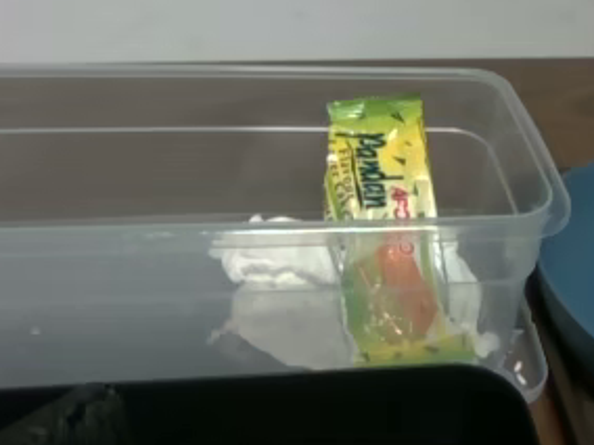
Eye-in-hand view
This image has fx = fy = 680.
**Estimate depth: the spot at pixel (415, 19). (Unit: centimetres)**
58.1

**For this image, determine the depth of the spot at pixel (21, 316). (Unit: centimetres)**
26.6

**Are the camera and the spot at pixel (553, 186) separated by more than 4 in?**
yep

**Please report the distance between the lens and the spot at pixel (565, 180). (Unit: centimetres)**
34.4

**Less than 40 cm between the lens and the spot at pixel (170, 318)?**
yep

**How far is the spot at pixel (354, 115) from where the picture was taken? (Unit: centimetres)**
32.6

